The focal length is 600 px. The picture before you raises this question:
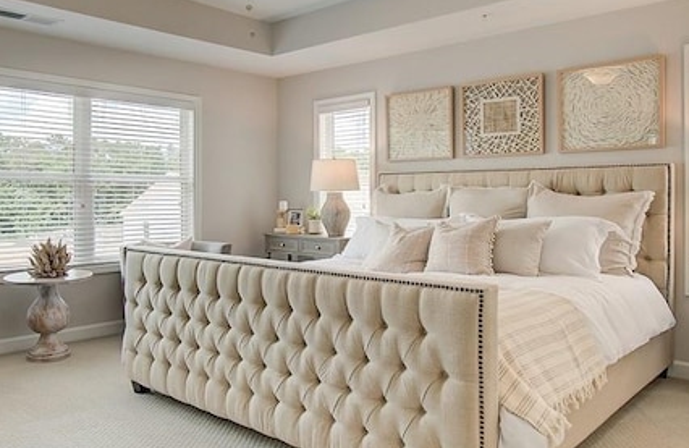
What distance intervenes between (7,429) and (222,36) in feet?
11.0

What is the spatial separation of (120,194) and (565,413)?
419cm

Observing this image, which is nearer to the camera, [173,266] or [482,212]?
[173,266]

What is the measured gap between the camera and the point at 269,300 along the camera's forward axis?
2736 mm

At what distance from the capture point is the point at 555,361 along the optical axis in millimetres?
2440

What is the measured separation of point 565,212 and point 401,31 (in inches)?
73.7

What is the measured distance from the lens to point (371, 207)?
5600 mm

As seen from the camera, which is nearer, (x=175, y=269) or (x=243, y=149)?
(x=175, y=269)

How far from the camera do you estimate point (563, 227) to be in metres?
3.64

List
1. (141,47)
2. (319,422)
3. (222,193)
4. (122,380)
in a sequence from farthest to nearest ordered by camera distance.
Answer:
(222,193), (141,47), (122,380), (319,422)

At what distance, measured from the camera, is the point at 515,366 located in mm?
2215

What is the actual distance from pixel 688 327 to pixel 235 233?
4.01m

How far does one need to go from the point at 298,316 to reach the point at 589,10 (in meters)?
3.09

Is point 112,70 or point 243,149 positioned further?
point 243,149

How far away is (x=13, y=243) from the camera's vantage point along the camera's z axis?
4611 mm

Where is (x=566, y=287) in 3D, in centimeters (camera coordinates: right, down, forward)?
(113, 32, 312)

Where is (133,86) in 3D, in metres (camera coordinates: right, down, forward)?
(-1.88, -1.22, 5.25)

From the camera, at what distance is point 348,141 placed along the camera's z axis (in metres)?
5.90

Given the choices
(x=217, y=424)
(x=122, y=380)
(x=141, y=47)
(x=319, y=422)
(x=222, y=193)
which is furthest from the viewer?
(x=222, y=193)

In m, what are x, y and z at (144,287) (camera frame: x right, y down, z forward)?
(-1.18, 0.37, 3.54)

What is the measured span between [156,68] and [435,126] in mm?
2586

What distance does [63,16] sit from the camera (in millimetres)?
4199

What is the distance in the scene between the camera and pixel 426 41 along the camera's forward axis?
16.3ft
